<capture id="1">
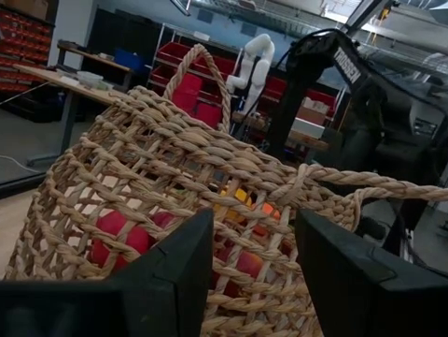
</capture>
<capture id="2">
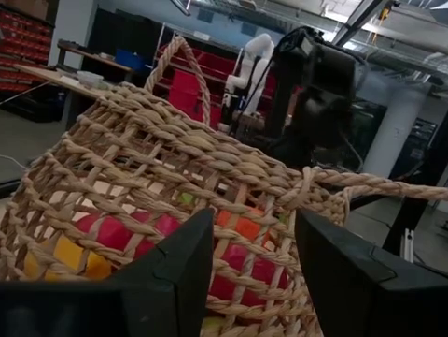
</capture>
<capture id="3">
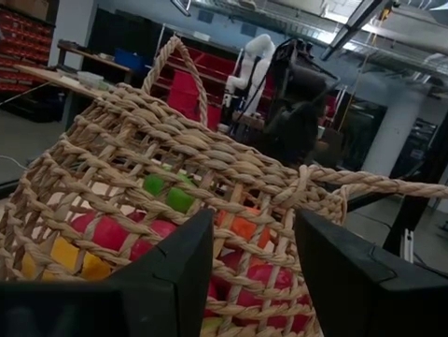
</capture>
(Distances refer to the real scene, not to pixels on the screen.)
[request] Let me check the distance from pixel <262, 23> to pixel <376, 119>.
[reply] 2.27m
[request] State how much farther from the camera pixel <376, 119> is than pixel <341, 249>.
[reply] 4.56m
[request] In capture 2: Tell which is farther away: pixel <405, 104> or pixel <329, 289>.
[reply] pixel <405, 104>
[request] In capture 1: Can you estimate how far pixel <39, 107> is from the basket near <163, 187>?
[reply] 4.08m
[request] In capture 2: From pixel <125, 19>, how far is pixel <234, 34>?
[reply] 1.52m
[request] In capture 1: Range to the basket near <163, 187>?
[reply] 0.21m
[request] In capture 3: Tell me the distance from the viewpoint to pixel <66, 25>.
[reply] 4.02m
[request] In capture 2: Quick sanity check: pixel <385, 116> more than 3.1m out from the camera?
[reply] yes
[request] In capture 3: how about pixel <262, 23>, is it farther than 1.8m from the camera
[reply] yes
